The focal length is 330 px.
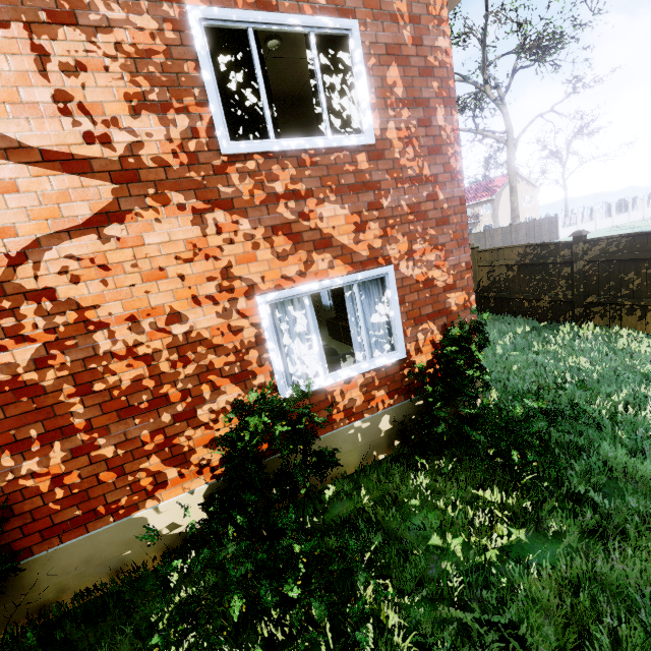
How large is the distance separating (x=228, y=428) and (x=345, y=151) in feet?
12.5

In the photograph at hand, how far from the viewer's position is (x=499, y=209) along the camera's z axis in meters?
50.3

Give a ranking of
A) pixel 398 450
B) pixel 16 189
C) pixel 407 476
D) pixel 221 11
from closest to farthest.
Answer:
pixel 16 189
pixel 221 11
pixel 407 476
pixel 398 450

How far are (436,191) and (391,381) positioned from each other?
2904 mm

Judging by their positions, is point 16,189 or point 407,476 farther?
point 407,476

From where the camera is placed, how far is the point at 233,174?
3680 mm

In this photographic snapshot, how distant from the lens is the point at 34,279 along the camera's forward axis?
310 cm

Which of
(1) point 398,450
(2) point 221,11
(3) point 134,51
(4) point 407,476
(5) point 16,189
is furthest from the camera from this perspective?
(1) point 398,450

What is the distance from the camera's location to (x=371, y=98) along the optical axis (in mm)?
4219

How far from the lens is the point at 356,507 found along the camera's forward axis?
4.20m

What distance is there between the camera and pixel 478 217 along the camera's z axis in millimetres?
52812

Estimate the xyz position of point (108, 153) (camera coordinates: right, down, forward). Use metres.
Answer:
(-2.14, -1.70, 3.21)

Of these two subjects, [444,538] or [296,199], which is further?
[296,199]

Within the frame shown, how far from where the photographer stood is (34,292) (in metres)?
3.12

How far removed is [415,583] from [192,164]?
4807 mm

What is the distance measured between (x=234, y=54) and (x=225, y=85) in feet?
1.21

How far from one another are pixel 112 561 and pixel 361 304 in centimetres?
431

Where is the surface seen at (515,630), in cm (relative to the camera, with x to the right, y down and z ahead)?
(153, 246, 263)

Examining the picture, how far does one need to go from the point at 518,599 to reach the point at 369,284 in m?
3.68

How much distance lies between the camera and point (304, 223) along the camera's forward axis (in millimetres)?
4074

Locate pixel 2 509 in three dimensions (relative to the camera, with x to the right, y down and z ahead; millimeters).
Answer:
(-3207, 1823, 3232)

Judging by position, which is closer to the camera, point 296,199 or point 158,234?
point 158,234

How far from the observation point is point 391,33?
421cm
